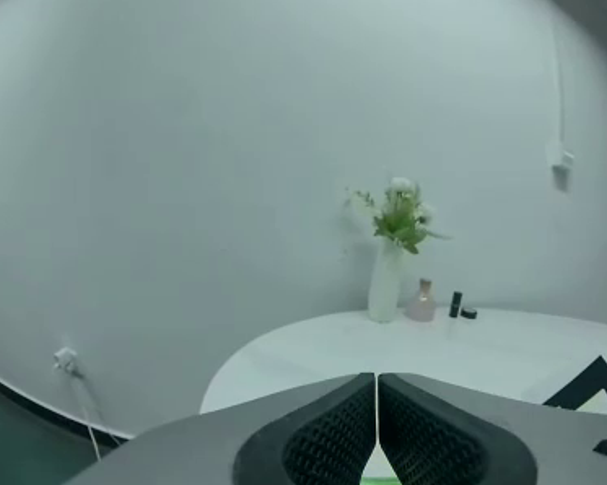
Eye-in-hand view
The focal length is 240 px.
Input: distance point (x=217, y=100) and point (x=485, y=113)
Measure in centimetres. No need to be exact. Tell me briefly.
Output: In the real scene, point (x=217, y=100) and point (x=485, y=113) are separated by 79 cm, point to point.
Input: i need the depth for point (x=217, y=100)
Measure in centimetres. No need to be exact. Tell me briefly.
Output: From the viewpoint of this photo, point (x=217, y=100) is 63 cm away.
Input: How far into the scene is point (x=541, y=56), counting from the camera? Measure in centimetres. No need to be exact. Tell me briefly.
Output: Point (x=541, y=56) lies at roughly 54 cm from the camera.
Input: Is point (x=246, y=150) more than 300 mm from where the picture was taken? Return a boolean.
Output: true
